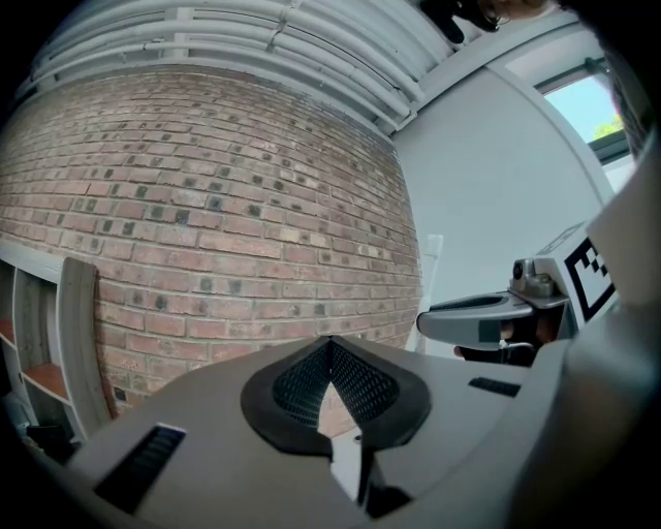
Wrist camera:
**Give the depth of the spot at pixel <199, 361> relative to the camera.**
The camera is separated from the spot at pixel <199, 361> by 28.7 cm.

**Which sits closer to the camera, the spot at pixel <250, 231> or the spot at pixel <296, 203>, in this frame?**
In this photo, of the spot at pixel <250, 231> and the spot at pixel <296, 203>, the one closer to the camera is the spot at pixel <250, 231>.

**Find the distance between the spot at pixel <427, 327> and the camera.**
The spot at pixel <427, 327> is at a depth of 12.6 cm.

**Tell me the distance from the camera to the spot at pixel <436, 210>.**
The depth of the spot at pixel <436, 210> is 88.7 cm.

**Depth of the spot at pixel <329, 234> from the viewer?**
In camera coordinates, the spot at pixel <329, 234> has a depth of 57.4 cm.

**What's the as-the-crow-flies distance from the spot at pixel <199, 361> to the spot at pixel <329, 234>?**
Going straight from the spot at pixel <199, 361> to the spot at pixel <329, 234> covers 56.3 cm.

